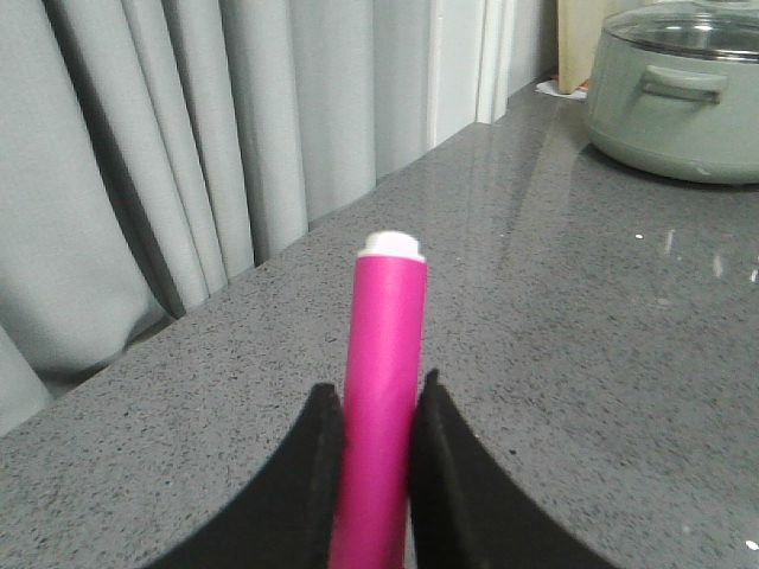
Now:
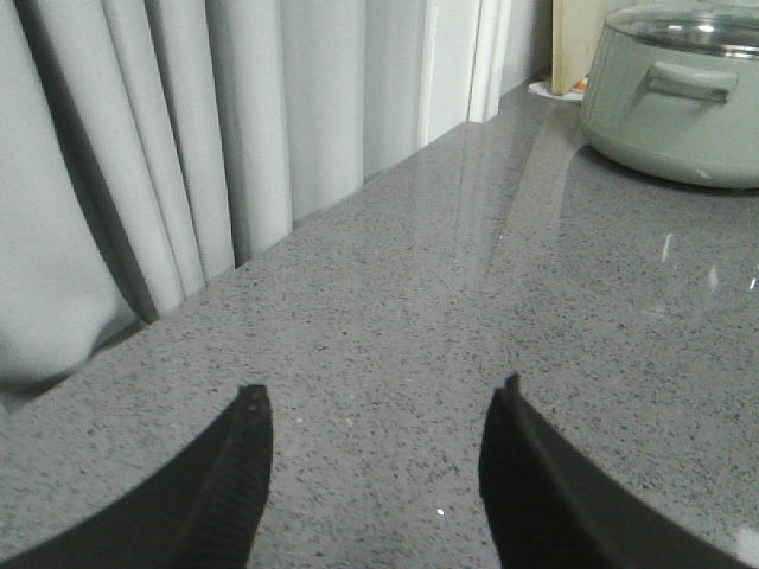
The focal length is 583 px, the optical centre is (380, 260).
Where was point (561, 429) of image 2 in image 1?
[548, 412]
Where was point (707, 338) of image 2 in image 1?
[691, 328]
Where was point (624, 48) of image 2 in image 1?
[620, 52]
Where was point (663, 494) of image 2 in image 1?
[638, 471]
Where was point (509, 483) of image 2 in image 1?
on the gripper
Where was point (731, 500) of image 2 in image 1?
[701, 477]
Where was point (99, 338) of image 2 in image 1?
[132, 332]
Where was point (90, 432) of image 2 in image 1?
[126, 414]
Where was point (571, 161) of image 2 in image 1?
[574, 160]
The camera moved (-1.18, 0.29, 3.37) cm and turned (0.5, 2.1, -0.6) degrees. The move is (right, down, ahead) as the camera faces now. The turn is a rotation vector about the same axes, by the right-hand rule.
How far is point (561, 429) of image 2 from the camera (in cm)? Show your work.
Same point in image 1: (548, 412)
Lens distortion: small
With the camera's turn undone = (548, 412) rotated by (-0.5, -2.1, 0.6) degrees = (524, 418)
Disparity in x = 524 − 561 = -37 px
Pixels from centre = 524 − 380 = 144 px
Depth = (focal length × move right − pixels from centre × move ahead) / disparity = (583 × (-1.18) − 144 × 3.37) / (-37) = (-687.94 − 485.28) / (-37) = -1173.22 / (-37) = 31.7 cm
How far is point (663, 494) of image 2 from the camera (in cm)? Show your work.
Same point in image 1: (638, 471)
Lens distortion: small
With the camera's turn undone = (638, 471) rotated by (-0.5, -2.1, 0.6) degrees = (611, 476)
Disparity in x = 611 − 663 = -52 px
Pixels from centre = 611 − 380 = 231 px
Depth = (focal length × move right − pixels from centre × move ahead) / disparity = (583 × (-1.18) − 231 × 3.37) / (-52) = (-687.94 − 778.47) / (-52) = -1466.41 / (-52) = 28.2 cm
